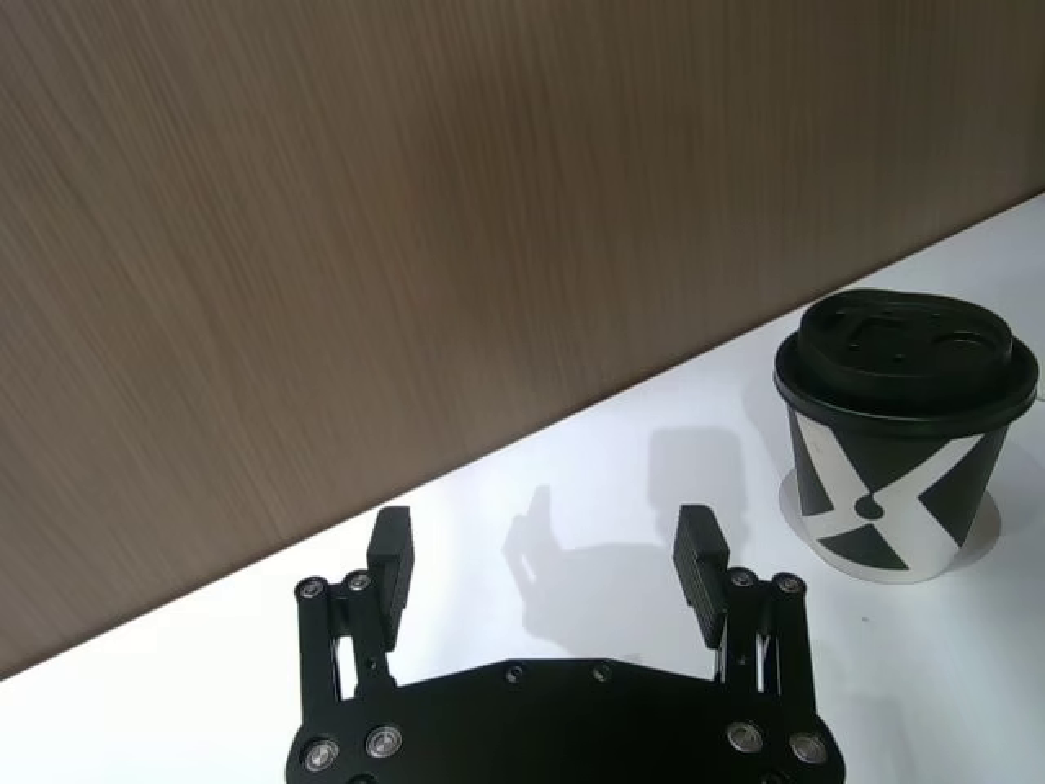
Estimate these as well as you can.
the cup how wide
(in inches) 3.4
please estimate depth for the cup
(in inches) 8.5
